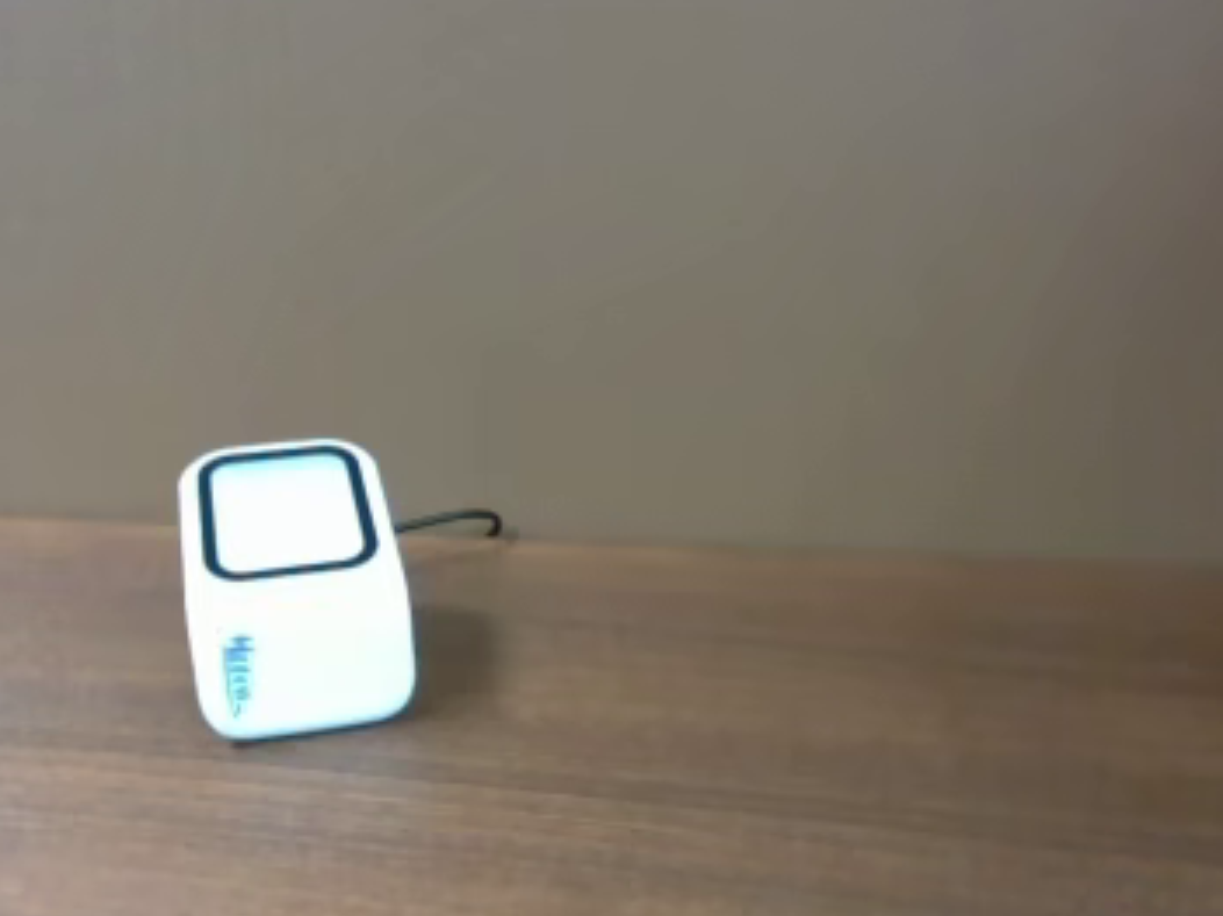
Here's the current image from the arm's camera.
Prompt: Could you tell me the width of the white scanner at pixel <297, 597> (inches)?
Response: Maybe 3.5 in.

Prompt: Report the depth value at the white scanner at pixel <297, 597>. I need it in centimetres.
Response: It's about 46.3 cm away.

